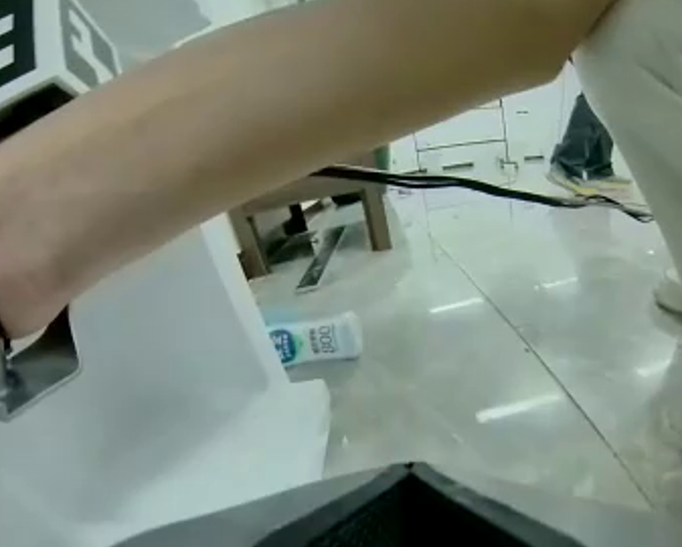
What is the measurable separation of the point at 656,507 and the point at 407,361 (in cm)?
31.9

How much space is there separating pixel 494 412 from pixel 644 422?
0.153 m

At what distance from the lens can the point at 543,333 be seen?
356 mm

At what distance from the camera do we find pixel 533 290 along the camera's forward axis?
472 mm

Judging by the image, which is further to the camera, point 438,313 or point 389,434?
point 438,313

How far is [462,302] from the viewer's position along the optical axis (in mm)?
500

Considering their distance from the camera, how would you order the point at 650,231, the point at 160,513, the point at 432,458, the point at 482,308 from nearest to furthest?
the point at 160,513
the point at 432,458
the point at 482,308
the point at 650,231

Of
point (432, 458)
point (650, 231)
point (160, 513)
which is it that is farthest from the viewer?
point (650, 231)

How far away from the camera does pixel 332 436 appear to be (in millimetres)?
304

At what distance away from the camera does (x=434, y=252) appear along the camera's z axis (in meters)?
0.800

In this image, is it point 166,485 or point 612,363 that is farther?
point 612,363

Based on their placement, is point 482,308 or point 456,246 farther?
point 456,246

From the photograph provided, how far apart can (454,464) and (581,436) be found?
0.125 m

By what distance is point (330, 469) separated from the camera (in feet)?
0.866

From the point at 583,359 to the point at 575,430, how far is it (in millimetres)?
116

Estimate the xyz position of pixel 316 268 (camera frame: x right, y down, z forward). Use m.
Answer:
(-0.073, -0.016, 0.923)

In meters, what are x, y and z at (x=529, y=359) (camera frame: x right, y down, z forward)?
(0.230, 0.103, 0.319)

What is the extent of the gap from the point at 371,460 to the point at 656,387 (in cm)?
31.7

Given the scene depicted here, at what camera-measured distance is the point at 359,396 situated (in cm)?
35.5

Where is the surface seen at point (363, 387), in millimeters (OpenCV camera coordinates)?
(26, 144, 368)

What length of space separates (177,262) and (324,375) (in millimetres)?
252

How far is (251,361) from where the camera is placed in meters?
0.277

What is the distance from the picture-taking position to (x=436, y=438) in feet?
0.853
